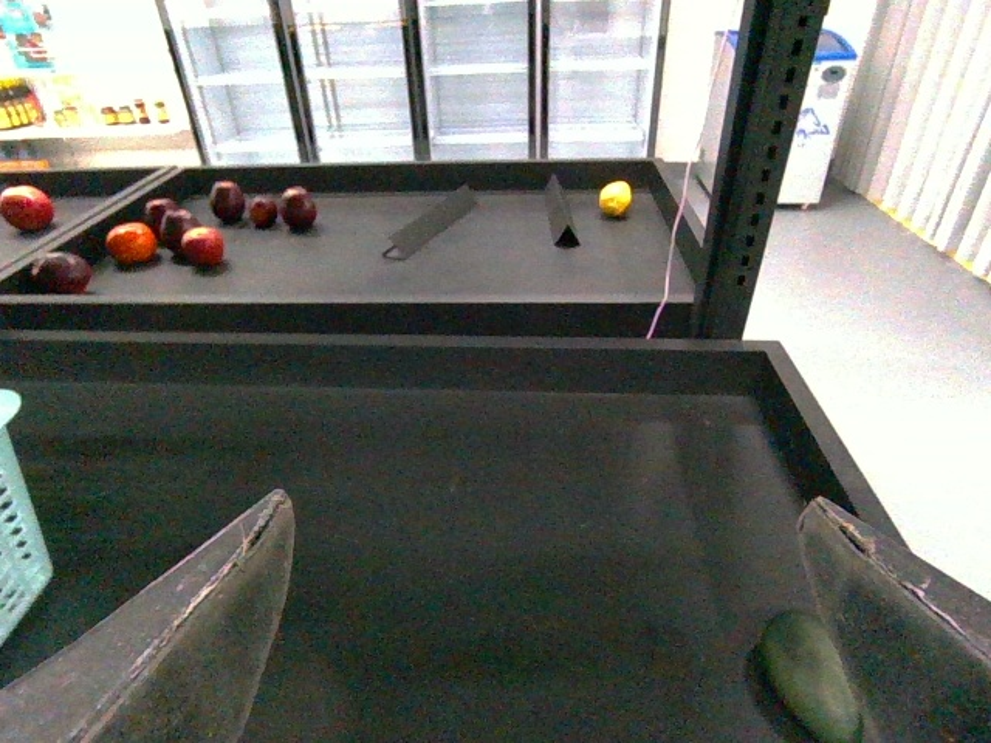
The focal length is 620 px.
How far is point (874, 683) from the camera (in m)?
0.084
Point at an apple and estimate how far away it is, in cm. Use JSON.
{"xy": [25, 205], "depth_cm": 134.0}
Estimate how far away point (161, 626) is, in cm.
6.8
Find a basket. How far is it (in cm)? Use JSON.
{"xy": [25, 564], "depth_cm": 51.9}
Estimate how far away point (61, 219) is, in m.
1.412
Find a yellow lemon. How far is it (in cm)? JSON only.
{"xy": [617, 194], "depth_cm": 129.4}
